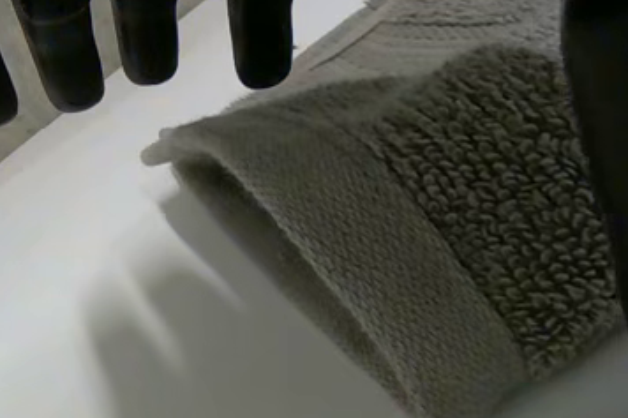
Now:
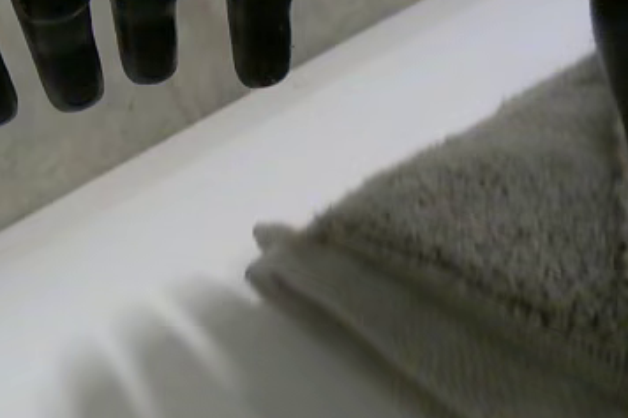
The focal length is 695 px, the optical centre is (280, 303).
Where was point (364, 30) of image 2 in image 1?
out of view
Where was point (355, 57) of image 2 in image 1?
out of view
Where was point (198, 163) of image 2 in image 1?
out of view
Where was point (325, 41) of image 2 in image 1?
out of view
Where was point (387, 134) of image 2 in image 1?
out of view
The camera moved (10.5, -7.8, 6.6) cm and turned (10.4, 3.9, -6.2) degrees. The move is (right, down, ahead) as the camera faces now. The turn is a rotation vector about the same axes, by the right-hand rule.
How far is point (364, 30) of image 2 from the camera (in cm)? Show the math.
In image 1: out of view, so can't triangulate
Depth by eye ≈ 64.9 cm
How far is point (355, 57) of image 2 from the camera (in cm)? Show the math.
In image 1: out of view, so can't triangulate
Depth by eye ≈ 56.0 cm
